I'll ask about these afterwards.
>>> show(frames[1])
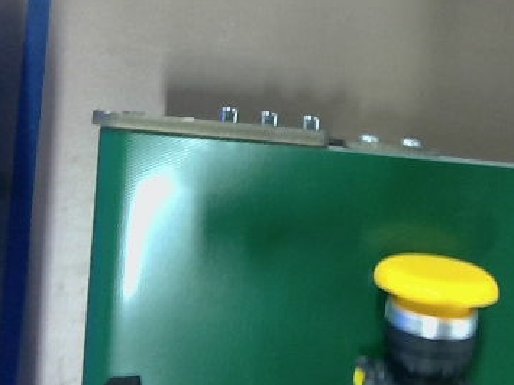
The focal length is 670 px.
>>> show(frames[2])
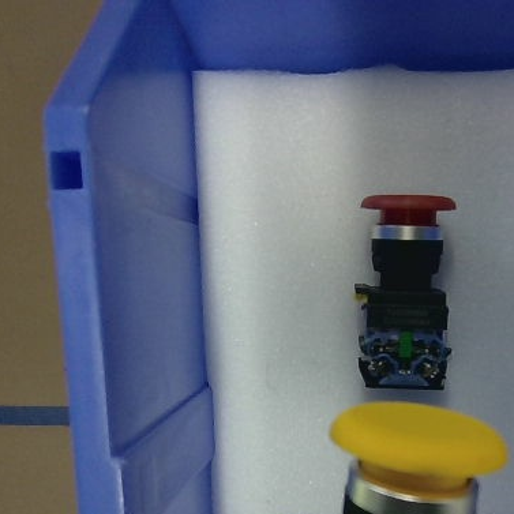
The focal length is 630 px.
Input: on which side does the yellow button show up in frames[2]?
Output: right
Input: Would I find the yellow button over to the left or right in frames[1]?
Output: right
